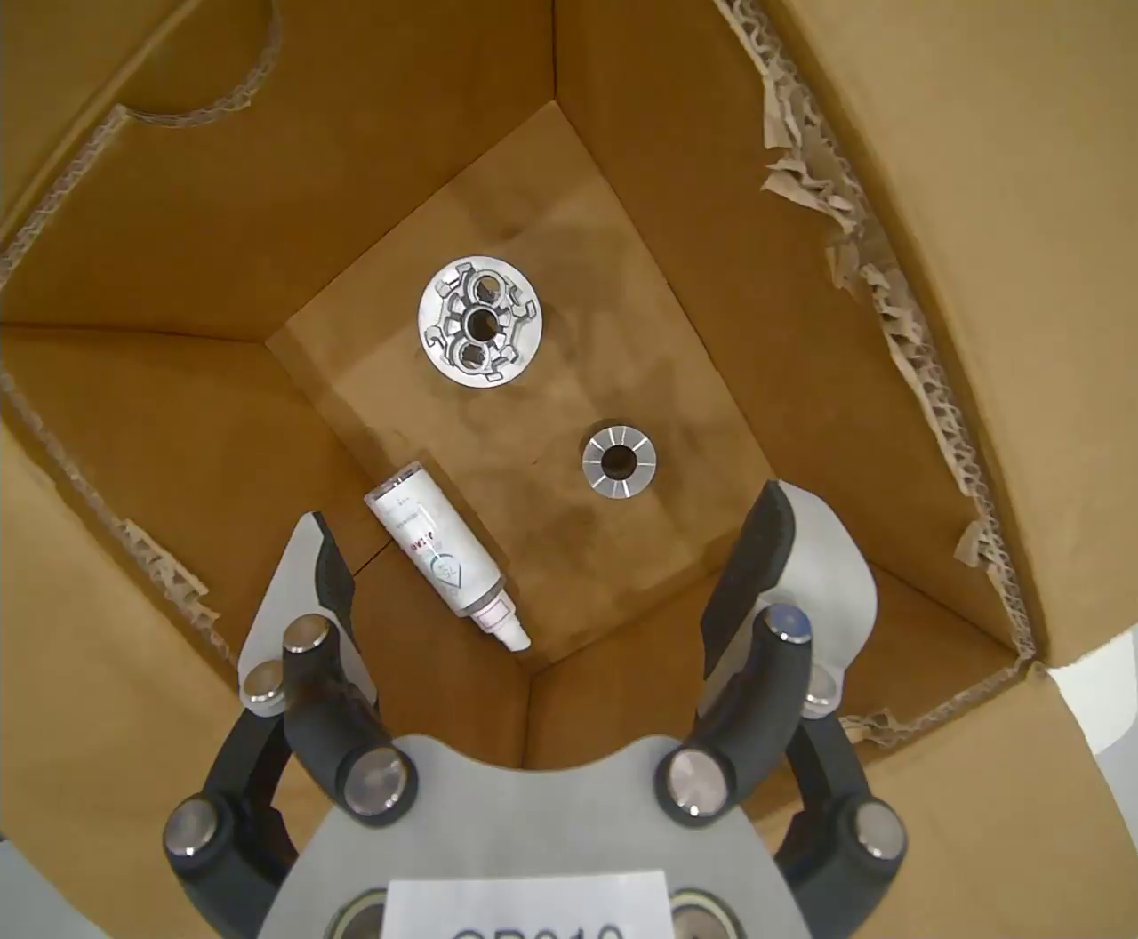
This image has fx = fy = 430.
Point to a white plastic tube, then give the depth in centimetres. -> (442, 554), 25.6 centimetres
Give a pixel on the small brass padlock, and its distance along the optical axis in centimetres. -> small brass padlock not found
